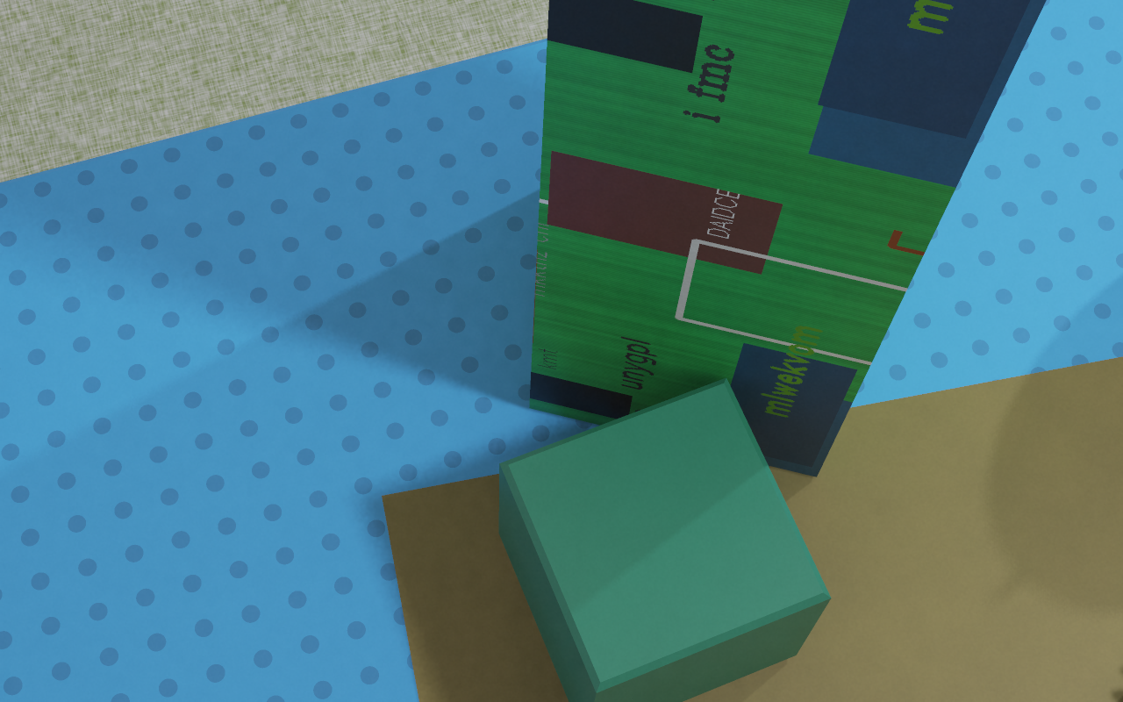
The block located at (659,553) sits 39.4 cm from the camera.
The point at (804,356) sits 39.5 cm from the camera.
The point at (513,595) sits 44.4 cm from the camera.
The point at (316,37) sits 132.9 cm from the camera.
